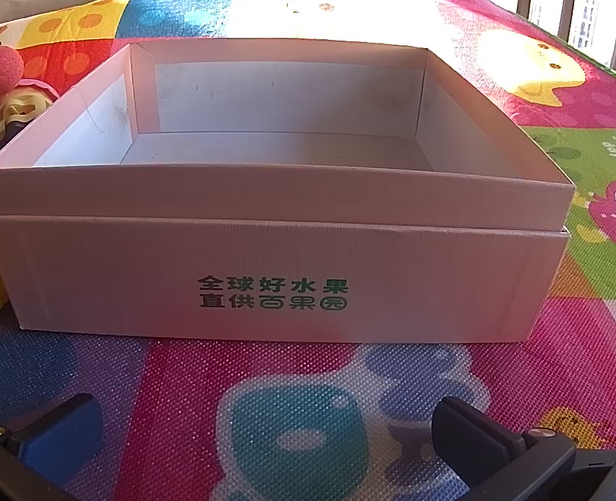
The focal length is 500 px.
[request] Figure out the depth difference between the spot at pixel (568, 23) and the closer spot at pixel (605, 131)
Use mm. Number only.
[reply] 2317
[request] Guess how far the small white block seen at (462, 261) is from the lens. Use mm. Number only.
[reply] Not visible.
